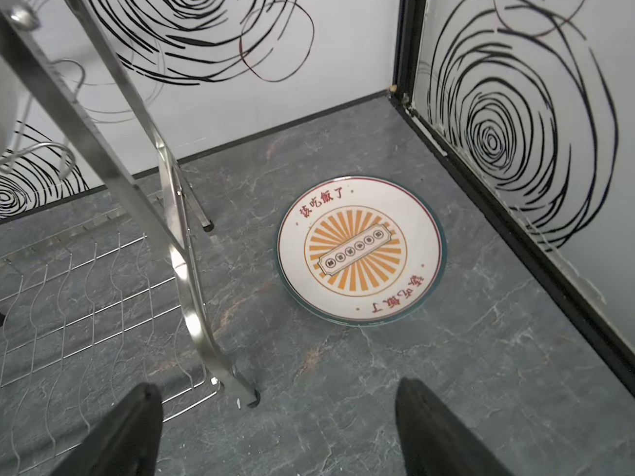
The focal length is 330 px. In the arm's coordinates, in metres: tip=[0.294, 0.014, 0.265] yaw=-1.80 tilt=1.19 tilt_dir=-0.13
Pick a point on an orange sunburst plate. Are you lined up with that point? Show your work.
Orange sunburst plate: pixel (361, 248)
Where the gripper would land if lowered straight down: (342, 472)
Error right in the picture: about 0.053 m
Error up in the picture: about 0.205 m
Picture right, in the arm's axes = (cos(yaw), sin(yaw)) = (cos(-1.80), sin(-1.80)) = (-0.227, -0.974)
Picture up, in the arm's axes = (-sin(yaw), cos(yaw)) = (0.974, -0.227)
Move = error right * picture right + error up * picture up = 0.053 * (-0.227, -0.974) + 0.205 * (0.974, -0.227) = (0.188, -0.098) m
Target = tip + move = (0.294, 0.014) + (0.188, -0.098) = (0.482, -0.084) m
Length of the move = sqrt(0.188^2 + (-0.098)^2) = 0.212 m
Lined up (within 0.02 m)? 0.212 >= 0.02, so no
